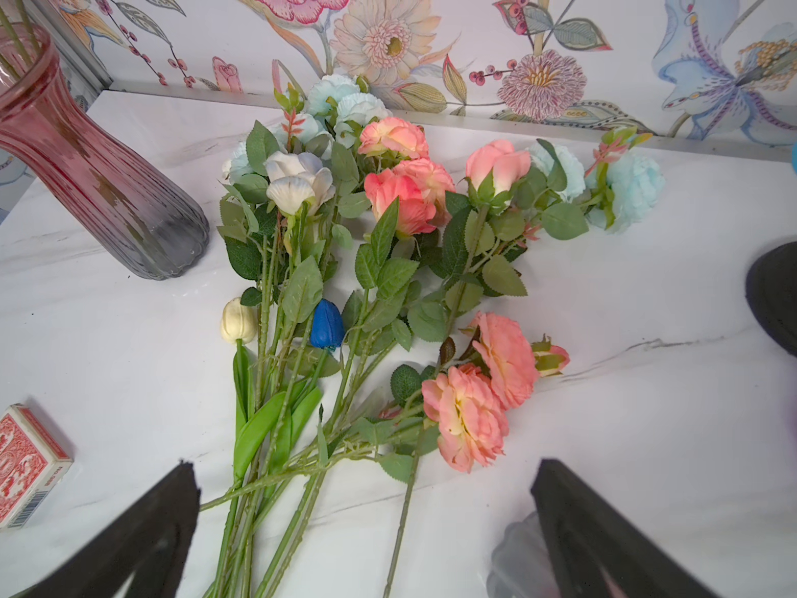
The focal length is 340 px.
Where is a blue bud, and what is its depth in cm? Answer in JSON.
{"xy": [329, 326], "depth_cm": 32.2}
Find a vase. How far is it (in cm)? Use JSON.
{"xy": [152, 228], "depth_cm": 35.3}
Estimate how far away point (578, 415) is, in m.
0.290
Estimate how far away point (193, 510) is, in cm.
9.3
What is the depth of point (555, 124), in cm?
43.3
